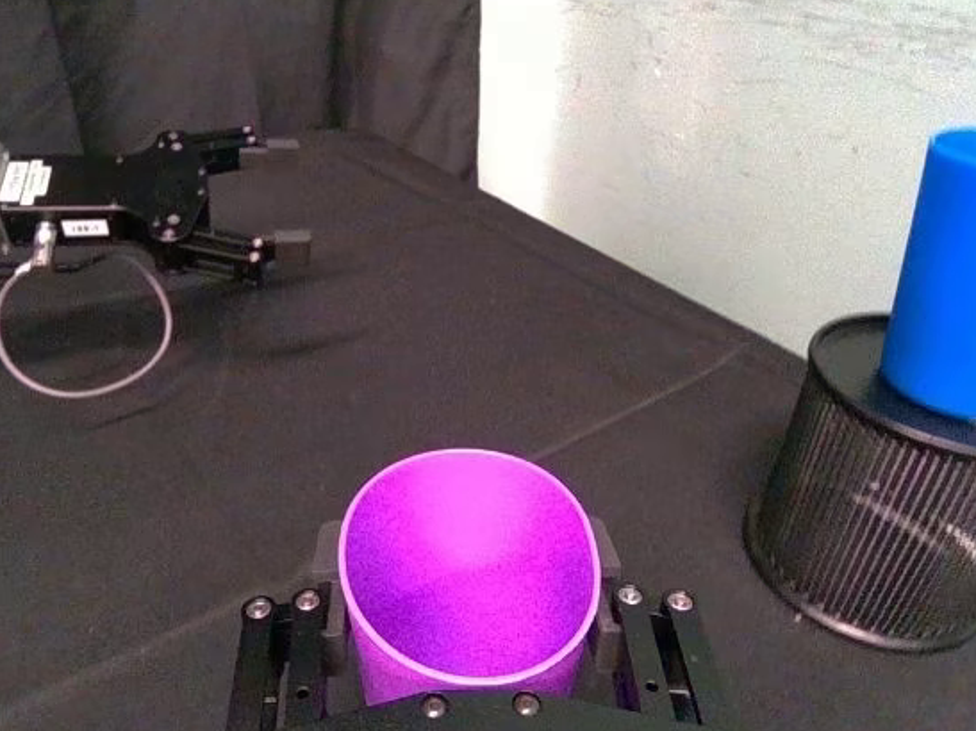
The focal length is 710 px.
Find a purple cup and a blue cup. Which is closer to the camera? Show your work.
Purple cup: at (470, 567), depth ≈ 17.0 cm
Blue cup: at (934, 346), depth ≈ 22.5 cm
Depths: 17.0 < 22.5
Closer to the camera: purple cup
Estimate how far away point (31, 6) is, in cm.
66.1
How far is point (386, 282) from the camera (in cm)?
52.1
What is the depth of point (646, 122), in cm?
83.9
